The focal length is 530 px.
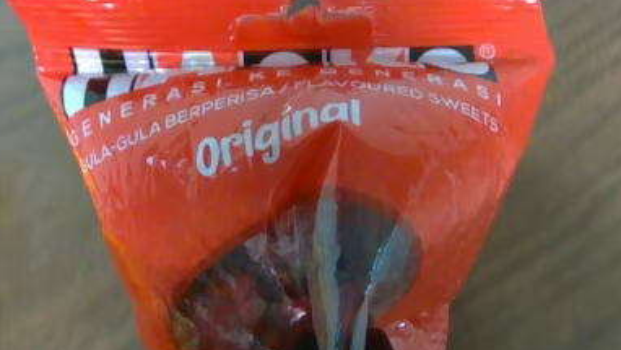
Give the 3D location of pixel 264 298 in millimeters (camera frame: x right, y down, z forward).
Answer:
(-9, 23, 99)

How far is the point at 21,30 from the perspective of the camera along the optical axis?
18.4 centimetres

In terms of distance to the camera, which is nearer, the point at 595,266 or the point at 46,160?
the point at 595,266

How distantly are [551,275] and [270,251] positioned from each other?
77 millimetres

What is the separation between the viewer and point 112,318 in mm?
142

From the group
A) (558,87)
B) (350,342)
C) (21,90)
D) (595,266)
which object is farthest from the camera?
(21,90)

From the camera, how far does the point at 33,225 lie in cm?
15.5

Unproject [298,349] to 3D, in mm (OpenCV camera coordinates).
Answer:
(-2, 29, 87)

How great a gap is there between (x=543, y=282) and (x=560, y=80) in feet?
0.197

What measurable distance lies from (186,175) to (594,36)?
0.422ft

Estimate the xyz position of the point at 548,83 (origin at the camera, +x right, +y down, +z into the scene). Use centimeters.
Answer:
(7.0, -2.7, 15.1)

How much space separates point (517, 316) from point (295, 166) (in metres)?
0.072

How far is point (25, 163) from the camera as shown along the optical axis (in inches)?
6.44

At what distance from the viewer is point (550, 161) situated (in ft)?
0.466

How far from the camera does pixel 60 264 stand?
15.0cm

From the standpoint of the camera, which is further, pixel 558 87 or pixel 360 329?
pixel 558 87

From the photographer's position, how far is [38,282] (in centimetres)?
14.9

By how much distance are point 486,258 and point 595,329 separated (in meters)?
0.031

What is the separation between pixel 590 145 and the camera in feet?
0.467

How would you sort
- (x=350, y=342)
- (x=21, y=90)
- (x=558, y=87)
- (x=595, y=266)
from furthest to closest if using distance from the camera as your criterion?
(x=21, y=90) > (x=558, y=87) > (x=595, y=266) > (x=350, y=342)

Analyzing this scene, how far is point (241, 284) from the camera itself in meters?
0.100

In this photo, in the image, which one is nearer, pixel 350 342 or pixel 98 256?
pixel 350 342
